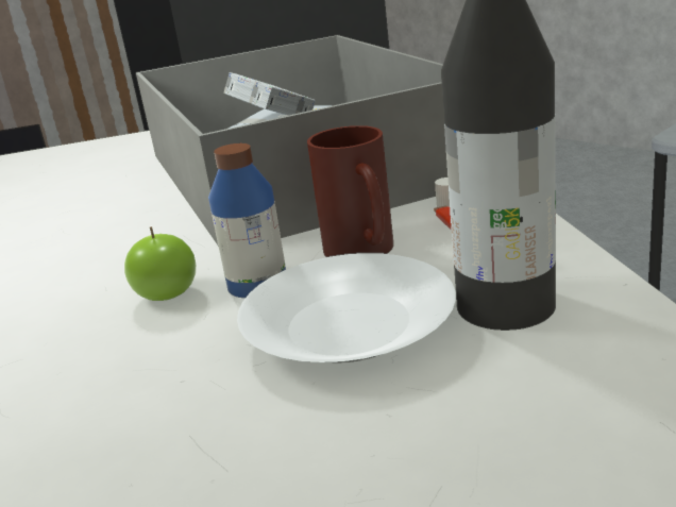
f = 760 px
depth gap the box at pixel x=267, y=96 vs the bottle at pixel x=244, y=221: 25 centimetres
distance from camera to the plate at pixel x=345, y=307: 61 centimetres
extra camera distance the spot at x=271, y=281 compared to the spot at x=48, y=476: 16 centimetres
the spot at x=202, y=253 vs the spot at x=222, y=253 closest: the spot at x=222, y=253
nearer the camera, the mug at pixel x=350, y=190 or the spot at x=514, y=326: the spot at x=514, y=326
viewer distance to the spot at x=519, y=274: 54 centimetres
